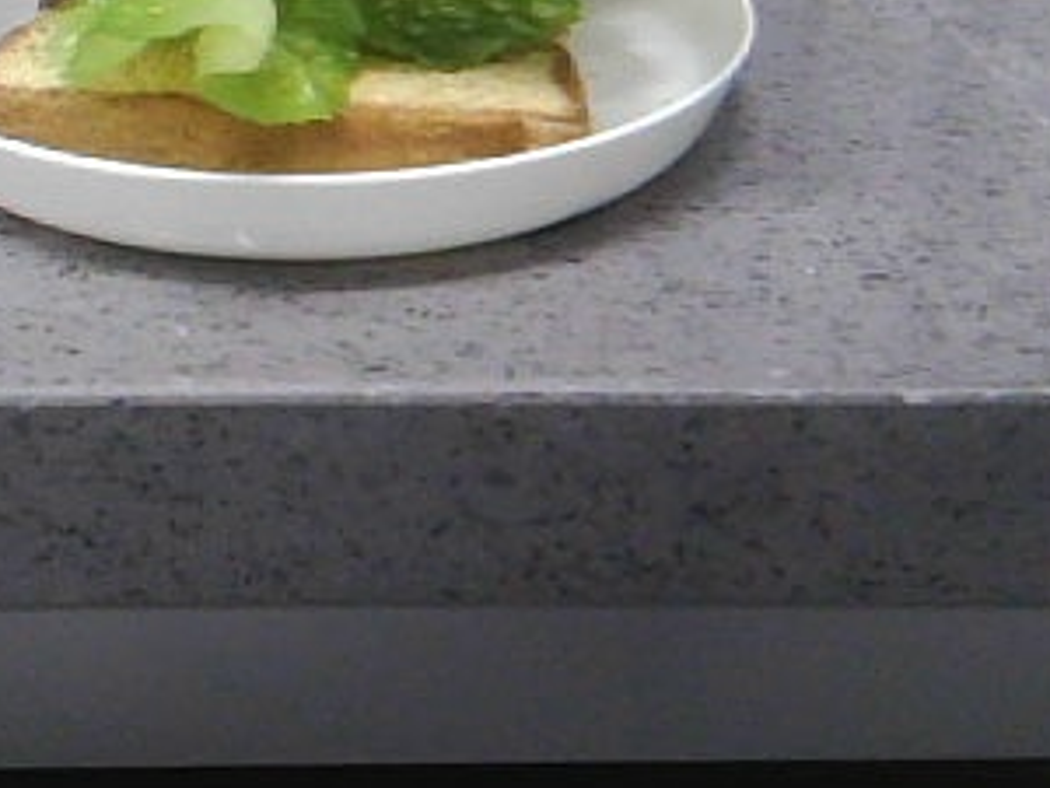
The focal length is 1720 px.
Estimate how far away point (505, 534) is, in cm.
26.7
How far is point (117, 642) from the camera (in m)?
0.300
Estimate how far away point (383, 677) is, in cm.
30.4
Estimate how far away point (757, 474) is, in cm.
26.4
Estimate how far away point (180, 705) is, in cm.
30.6
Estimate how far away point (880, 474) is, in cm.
26.4
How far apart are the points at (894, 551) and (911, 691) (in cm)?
5.3
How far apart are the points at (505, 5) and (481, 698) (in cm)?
12.8
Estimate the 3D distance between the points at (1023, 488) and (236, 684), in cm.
13.6
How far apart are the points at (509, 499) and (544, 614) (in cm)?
4.5
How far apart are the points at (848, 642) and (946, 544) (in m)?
0.042
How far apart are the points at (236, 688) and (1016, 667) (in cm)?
13.8
